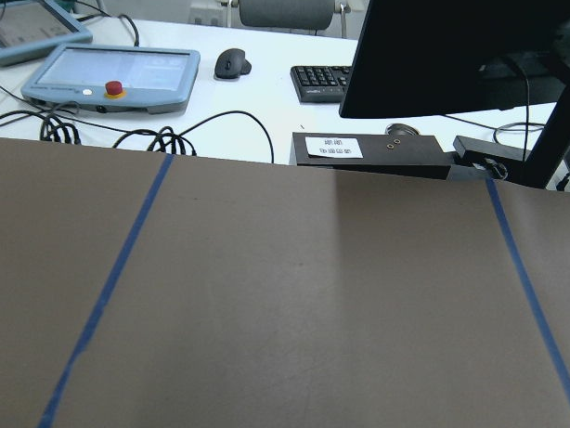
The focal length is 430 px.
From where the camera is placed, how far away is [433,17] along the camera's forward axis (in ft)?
1.564

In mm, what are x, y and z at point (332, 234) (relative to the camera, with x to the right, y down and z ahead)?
(51, 22, 461)

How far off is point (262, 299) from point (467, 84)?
401 millimetres

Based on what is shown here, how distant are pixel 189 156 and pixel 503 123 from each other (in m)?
0.644

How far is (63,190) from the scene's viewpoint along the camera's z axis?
477mm

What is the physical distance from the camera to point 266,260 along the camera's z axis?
0.428 meters

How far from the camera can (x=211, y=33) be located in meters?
1.071

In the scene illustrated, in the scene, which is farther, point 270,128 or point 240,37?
point 240,37

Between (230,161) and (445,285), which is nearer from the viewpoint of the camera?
(445,285)

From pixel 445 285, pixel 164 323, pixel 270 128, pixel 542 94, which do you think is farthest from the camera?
pixel 270 128

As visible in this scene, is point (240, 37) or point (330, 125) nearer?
point (330, 125)

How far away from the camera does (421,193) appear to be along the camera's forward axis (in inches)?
20.44

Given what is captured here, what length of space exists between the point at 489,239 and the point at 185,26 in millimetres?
936

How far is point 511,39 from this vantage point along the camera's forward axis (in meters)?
0.527

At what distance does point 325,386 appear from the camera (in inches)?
13.41

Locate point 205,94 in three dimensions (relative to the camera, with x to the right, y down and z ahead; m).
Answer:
(-0.158, -0.238, 0.851)

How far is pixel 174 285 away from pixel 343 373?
0.558 feet

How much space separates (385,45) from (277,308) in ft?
1.058

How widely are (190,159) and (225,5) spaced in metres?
1.420

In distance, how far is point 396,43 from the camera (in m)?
0.493

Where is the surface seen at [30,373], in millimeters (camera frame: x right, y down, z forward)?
(-197, 123, 330)

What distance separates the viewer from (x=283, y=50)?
40.63 inches

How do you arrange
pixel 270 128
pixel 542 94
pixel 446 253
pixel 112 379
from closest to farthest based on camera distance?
1. pixel 112 379
2. pixel 446 253
3. pixel 542 94
4. pixel 270 128
